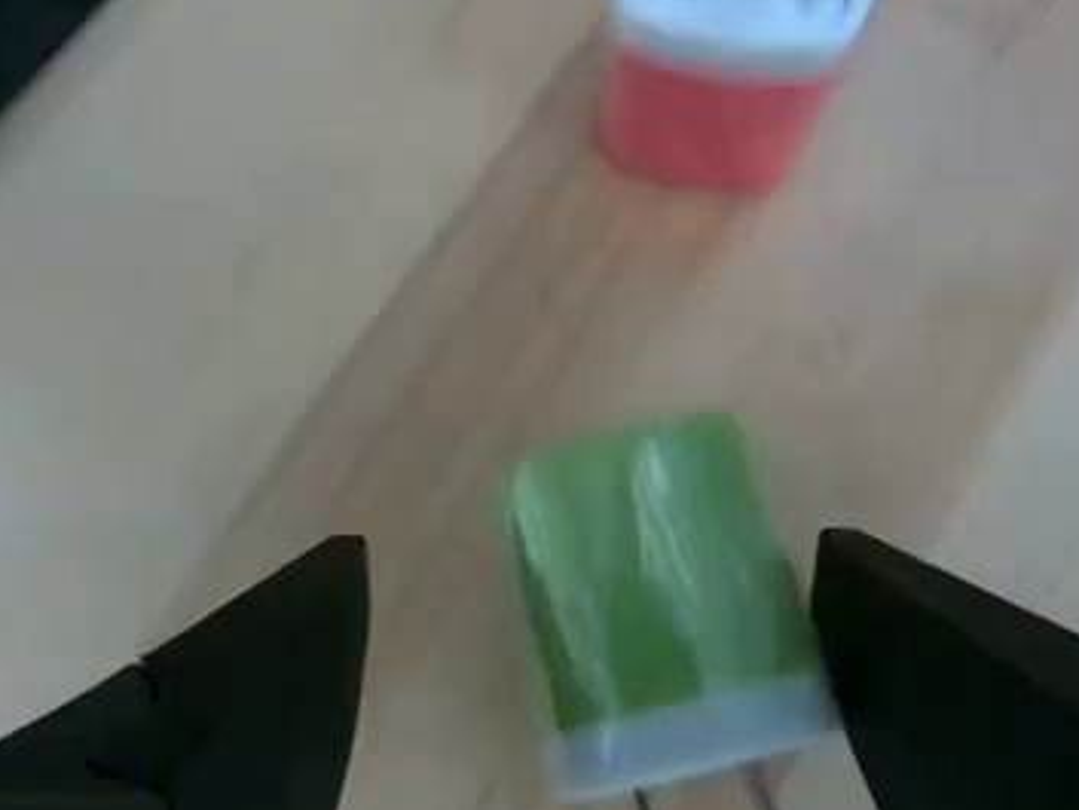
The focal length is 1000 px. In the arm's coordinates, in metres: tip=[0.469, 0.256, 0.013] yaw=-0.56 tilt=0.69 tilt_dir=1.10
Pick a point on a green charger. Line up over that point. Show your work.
Green charger: pixel (655, 603)
Spot straight below the gripper: (618, 585)
Error right in the image ~ 0.004 m
Error up in the image ~ -0.004 m
Image right, in the arm's axes = (cos(yaw), sin(yaw)) = (cos(-0.56), sin(-0.56)) = (0.847, -0.531)
Image up, in the arm's axes = (-sin(yaw), cos(yaw)) = (0.531, 0.847)
Move = error right * image right + error up * image up = 0.004 * (0.847, -0.531) + (-0.004) * (0.531, 0.847) = (0.001, -0.006) m
Target = tip + move = (0.469, 0.256) + (0.001, -0.006) = (0.470, 0.250) m
Length of the move = sqrt(0.001**2 + (-0.006)**2) = 0.006 m
Already lined up (within 0.02 m)? 0.006 < 0.02, so yes
